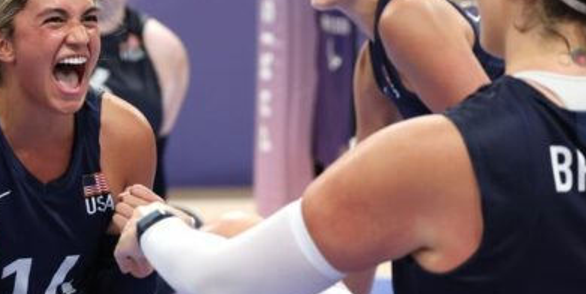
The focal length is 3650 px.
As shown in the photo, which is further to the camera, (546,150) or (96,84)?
(96,84)

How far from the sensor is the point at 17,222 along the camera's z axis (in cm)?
751

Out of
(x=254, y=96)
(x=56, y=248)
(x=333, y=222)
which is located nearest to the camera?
(x=333, y=222)

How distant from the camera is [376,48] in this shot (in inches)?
389

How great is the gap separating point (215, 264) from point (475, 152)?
22.6 inches

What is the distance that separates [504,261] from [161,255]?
75 centimetres

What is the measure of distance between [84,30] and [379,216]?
262 cm

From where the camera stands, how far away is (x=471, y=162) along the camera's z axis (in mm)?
5139

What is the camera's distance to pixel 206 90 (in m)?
19.5

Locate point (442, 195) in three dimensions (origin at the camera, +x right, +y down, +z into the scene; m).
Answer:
(0.21, 0.07, 5.13)

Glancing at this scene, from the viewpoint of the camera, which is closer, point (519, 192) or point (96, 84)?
point (519, 192)

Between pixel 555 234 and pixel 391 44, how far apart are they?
4.22 meters

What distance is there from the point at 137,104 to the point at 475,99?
697cm

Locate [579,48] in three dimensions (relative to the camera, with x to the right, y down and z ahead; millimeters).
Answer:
(431, -148, 5508)

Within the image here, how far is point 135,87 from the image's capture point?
12.4 m

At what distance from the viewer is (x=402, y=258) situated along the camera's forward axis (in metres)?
5.45

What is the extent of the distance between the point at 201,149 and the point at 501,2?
46.2 feet

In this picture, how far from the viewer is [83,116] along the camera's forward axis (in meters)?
7.85

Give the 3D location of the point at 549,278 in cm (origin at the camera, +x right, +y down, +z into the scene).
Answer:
(37, 19, 529)

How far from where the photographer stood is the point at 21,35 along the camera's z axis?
300 inches

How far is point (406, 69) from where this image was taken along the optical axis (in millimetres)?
9417

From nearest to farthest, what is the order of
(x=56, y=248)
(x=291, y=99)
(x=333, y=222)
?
(x=333, y=222) → (x=56, y=248) → (x=291, y=99)

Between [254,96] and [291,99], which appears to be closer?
[291,99]
